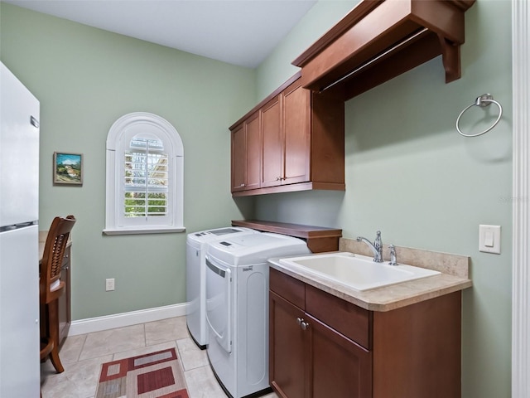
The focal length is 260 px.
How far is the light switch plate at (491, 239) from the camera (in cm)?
115.8
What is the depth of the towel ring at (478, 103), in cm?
116.4
